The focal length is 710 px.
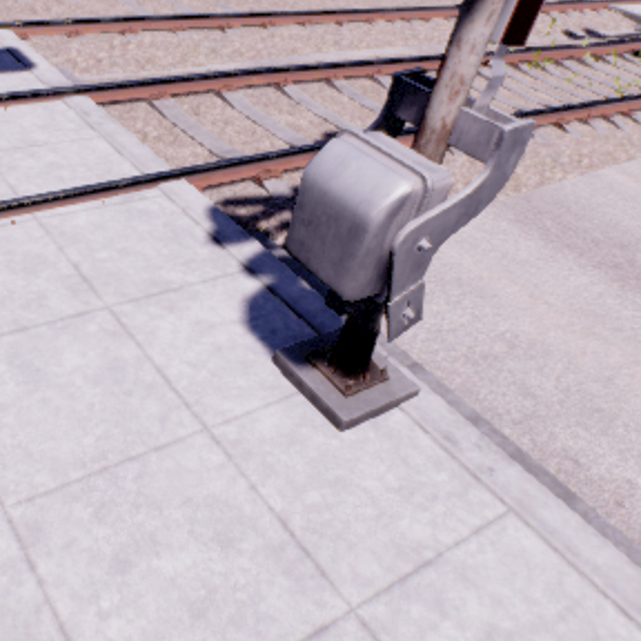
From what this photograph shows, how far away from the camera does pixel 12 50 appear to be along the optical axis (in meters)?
8.12

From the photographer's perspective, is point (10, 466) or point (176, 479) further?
point (176, 479)

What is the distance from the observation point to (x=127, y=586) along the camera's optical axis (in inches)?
132

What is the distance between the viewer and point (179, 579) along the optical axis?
11.3 feet

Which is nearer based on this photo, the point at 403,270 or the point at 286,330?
the point at 403,270

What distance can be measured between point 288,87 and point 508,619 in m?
7.32

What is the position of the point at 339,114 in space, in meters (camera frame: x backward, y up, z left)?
(-9.30, 2.69, -0.20)

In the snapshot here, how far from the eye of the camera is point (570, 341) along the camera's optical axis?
6.54 meters

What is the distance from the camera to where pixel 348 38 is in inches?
490

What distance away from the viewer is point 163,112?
7.98 meters

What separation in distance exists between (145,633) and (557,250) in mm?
5976

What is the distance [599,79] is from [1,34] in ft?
33.1

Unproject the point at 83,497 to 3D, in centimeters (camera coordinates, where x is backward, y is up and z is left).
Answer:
(-363, -92, 124)

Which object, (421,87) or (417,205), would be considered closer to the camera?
(417,205)

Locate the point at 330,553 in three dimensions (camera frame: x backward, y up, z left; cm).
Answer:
(-385, -117, -1)

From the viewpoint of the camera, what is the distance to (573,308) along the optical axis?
699cm

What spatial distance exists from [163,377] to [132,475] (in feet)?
2.62

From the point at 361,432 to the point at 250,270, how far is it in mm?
1703

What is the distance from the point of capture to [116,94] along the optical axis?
7836 millimetres

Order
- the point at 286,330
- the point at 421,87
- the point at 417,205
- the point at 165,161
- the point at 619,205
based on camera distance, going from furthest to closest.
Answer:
the point at 619,205, the point at 165,161, the point at 286,330, the point at 421,87, the point at 417,205

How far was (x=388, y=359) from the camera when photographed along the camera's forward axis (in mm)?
5198

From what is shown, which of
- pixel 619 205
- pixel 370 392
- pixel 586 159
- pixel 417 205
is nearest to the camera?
pixel 417 205

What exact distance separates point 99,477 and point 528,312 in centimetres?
429
